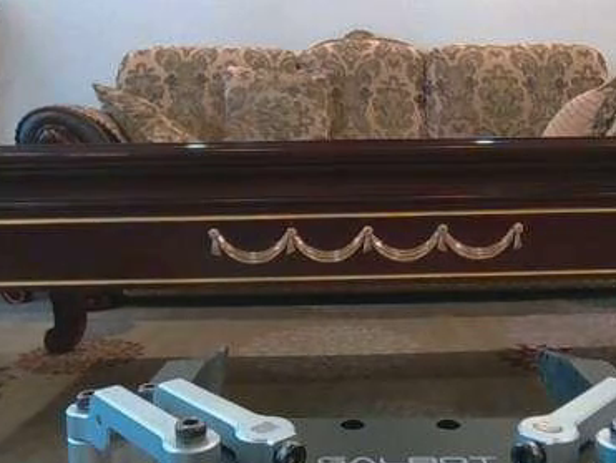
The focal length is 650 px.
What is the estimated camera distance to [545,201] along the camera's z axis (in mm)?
919

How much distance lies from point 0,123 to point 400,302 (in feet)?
6.756

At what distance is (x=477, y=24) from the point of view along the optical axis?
9.522ft

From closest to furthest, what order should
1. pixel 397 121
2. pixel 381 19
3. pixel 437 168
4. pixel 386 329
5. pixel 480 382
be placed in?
pixel 437 168 → pixel 480 382 → pixel 386 329 → pixel 397 121 → pixel 381 19

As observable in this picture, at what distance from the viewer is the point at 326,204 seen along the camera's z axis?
3.067 ft

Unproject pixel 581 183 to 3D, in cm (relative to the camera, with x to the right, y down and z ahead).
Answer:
(39.5, -7.0, 91.2)

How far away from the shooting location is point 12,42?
9.829 ft

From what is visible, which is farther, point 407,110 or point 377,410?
point 407,110

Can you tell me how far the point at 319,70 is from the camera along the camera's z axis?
8.721 ft

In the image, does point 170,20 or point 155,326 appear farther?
point 170,20

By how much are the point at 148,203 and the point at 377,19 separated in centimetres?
225.0

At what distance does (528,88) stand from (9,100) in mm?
2299

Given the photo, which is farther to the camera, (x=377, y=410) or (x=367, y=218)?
(x=377, y=410)

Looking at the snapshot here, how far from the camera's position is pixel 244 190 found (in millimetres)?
936

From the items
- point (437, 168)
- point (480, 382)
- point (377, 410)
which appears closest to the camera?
point (437, 168)

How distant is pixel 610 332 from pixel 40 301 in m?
1.832

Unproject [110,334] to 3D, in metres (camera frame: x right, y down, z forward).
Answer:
(-0.551, 0.287, 1.868)

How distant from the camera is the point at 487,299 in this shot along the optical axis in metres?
2.124

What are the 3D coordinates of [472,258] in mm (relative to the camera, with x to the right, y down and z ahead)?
(240, 39, 939)

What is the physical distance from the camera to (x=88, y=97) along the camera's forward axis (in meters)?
2.967

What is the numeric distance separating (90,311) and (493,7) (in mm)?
2142

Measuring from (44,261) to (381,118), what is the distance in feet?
6.175

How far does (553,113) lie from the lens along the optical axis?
8.466 ft
